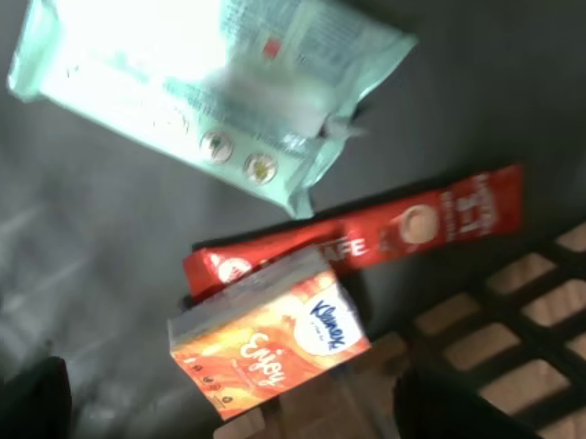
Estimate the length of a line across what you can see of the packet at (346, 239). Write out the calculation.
Real span ~ 15.9 cm
Opposite edges: (188, 279), (520, 196)
Apparent span = sqrt((520 - 188)**2 + (279 - 196)**2) = 342 px
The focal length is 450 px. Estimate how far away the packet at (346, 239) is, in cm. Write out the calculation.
Distance from the camera = focal length * real span / apparent span = 450 * 15.9 / 342 = 20.9 cm
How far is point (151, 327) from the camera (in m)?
0.218
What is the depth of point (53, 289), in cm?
20.8
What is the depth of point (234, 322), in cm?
17.9
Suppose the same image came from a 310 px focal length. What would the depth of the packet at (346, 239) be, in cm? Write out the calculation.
Distance from the camera = focal length * real span / apparent span = 310 * 15.9 / 342 = 14.4 cm
